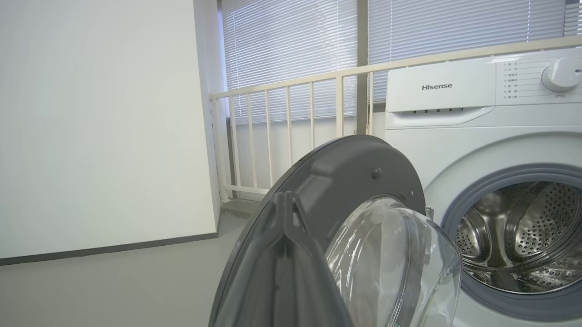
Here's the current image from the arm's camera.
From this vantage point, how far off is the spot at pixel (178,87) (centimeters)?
119.6
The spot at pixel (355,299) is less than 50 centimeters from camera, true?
yes
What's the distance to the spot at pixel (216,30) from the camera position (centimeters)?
151.7
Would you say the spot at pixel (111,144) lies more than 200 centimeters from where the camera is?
no
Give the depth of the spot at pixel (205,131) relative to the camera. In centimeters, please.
128.7
